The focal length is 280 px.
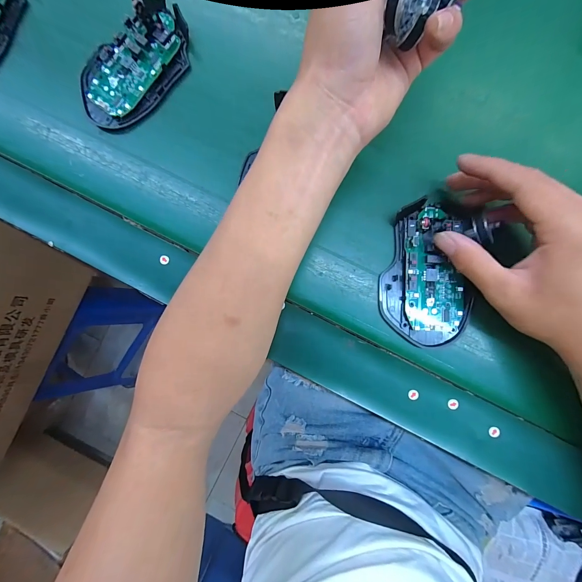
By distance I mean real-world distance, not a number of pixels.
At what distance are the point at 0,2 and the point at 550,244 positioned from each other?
491 millimetres

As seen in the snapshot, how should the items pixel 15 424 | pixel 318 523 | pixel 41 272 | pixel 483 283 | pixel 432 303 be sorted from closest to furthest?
1. pixel 483 283
2. pixel 432 303
3. pixel 318 523
4. pixel 41 272
5. pixel 15 424

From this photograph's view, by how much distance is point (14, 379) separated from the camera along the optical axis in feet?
1.621

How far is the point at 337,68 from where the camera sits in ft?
0.491

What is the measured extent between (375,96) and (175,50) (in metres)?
0.200

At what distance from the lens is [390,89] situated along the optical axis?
0.173 m

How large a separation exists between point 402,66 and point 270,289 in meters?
0.156

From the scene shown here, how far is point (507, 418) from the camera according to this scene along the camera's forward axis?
0.228 meters

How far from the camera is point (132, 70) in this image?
0.253 meters

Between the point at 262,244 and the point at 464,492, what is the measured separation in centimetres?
42.0

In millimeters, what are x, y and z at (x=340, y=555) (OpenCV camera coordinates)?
(49, 260, 266)

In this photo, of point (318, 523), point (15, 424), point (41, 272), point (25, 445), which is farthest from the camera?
point (25, 445)

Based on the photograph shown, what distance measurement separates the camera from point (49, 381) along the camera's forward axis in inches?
37.12

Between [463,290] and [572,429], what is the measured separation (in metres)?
0.133

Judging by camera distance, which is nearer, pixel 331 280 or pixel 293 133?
pixel 293 133

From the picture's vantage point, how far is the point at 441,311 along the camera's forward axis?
0.746 feet

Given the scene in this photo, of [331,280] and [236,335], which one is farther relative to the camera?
[331,280]

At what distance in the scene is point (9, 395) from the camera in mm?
498

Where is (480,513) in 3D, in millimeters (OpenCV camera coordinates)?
(245, 288, 355)

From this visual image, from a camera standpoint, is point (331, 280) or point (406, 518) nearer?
point (331, 280)

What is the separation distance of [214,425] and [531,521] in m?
0.746

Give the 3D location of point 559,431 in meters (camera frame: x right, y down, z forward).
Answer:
(0.212, 0.112, 0.221)

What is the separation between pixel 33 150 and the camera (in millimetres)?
261
